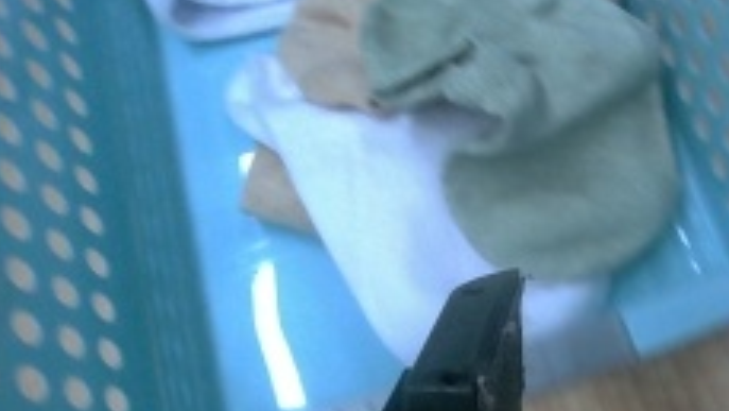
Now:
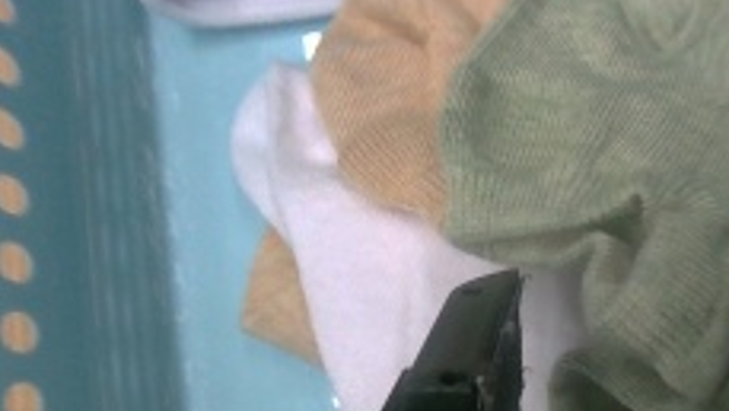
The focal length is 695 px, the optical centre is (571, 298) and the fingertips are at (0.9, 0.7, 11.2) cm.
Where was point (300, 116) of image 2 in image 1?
[272, 77]
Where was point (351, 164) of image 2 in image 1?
[307, 85]
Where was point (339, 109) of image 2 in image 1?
[296, 63]
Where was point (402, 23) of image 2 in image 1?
[334, 16]
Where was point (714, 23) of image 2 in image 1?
out of view
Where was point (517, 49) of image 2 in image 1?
out of view
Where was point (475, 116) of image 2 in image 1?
[381, 30]
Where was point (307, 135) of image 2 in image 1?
[277, 86]
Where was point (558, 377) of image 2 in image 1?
[450, 158]
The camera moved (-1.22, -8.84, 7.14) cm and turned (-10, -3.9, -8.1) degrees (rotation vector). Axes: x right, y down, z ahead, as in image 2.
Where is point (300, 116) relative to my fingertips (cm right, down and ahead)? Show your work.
Match in image 1: (272, 77)
Lens distortion: small
Corrected for the turn = (272, 77) rotated by (10, 3.9, 8.1) degrees = (350, -98)
Parallax in y = -98 - 116 = -214 px
Pixels from centre = -98 - 298 = -396 px
Depth = (focal length * move down - pixels from centre * move ahead) / parallax = (695 * (-8.84) - (-396) * 7.14) / (-214) = (-6143.8 - (-2827.44)) / (-214) = -3316.36 / (-214) = 15.5 cm
Right of the camera = (x - centre x) * depth / focal length = (300 - 571) * 15.5 / 695 = -6.0 cm
Down from the camera = (y - centre y) * depth / focal length = (116 - 298) * 15.5 / 695 = -4.1 cm
Offset = (right, down, depth) - fingertips = (-6.0, -4.1, 15.5) - (0.9, 0.7, 11.2) = (-6.9, -4.8, 4.3) cm
Between the fingers? no
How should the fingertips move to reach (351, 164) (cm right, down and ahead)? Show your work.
Match in image 1: (307, 85)
Lens distortion: small
Corrected for the turn = (307, 85) rotated by (10, 3.9, 8.1) degrees = (385, -85)
Parallax in y = -85 - 164 = -249 px
Pixels from centre = -85 - 298 = -383 px
Depth = (focal length * move down - pixels from centre * move ahead) / parallax = (695 * (-8.84) - (-383) * 7.14) / (-249) = (-6143.8 - (-2734.62)) / (-249) = -3409.18 / (-249) = 13.7 cm
Right of the camera = (x - centre x) * depth / focal length = (351 - 571) * 13.7 / 695 = -4.3 cm
Down from the camera = (y - centre y) * depth / focal length = (164 - 298) * 13.7 / 695 = -2.6 cm
Offset = (right, down, depth) - fingertips = (-4.3, -2.6, 13.7) - (0.9, 0.7, 11.2) = (-5.2, -3.3, 2.5) cm
Between the fingers? no
